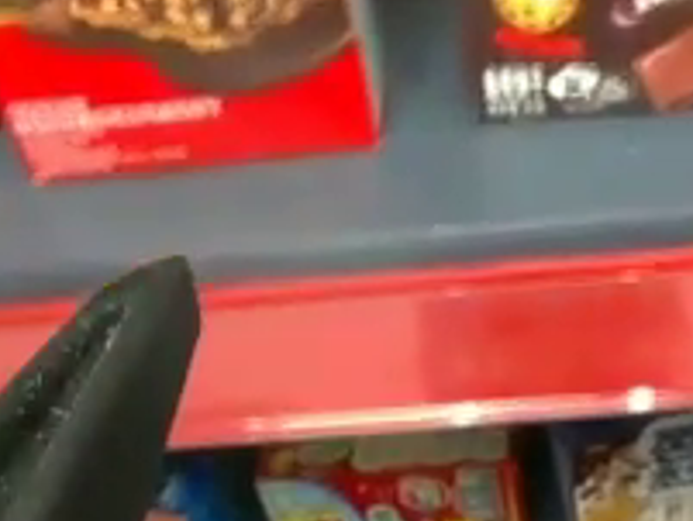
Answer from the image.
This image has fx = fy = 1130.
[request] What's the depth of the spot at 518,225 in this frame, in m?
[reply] 0.278 meters
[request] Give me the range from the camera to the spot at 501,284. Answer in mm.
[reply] 275 millimeters
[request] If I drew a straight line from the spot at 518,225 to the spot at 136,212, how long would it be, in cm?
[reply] 10.1 centimeters
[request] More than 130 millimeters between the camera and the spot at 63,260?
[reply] yep
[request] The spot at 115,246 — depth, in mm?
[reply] 301 millimeters
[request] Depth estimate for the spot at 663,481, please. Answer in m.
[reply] 0.563 meters
